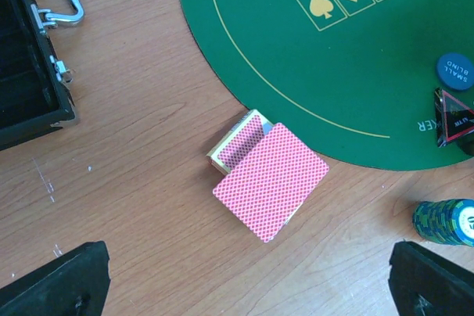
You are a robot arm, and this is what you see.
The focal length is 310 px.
[request] What left/right and up/down correction puts the blue chip at 456,70 dead ahead of the jaws? Report lengths in mm. Use signs: + is left and up.
[reply] -243, 8
[request] Operator check: the red-backed card deck at 270,184 left or right of TCP?
[reply] right
[request] Distance the end effector must still advance to come level with the blue chip at 456,70? Report lengths in mm.
[reply] 292
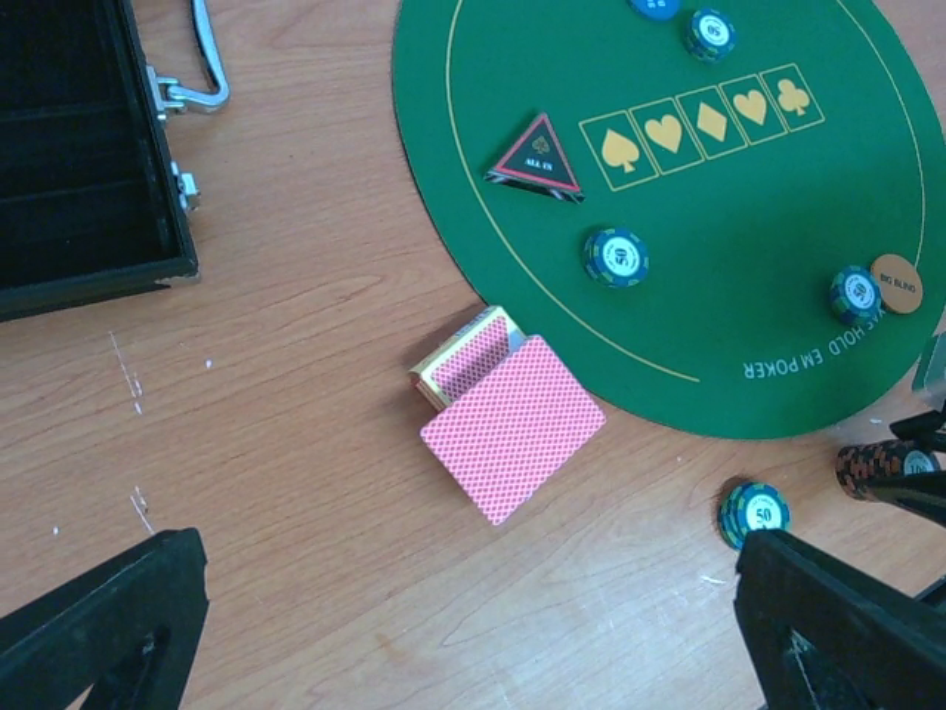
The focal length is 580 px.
[request] What left/right and up/down correction puts the dark triangular button at 534,166 dead ahead of the jaws? Report lengths in mm. Count left and up as positive.
[reply] -41, 26
[request] Operator check: the red-backed card deck at 521,422 left or right of TCP?
[reply] right
[request] Distance the end effector must still advance to come level with the red-backed card deck at 521,422? Report lengths in mm.
[reply] 199
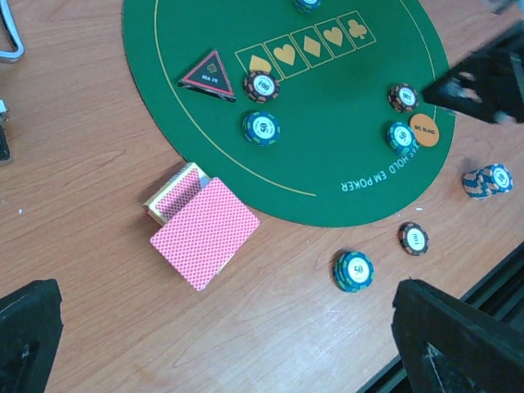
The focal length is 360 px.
[request] Operator check: the dark triangular button at 208,79 left or right of TCP?
[reply] left
[request] Distance the end effector must still advance to come level with the red-backed card deck at 204,235? Report lengths in mm.
[reply] 206
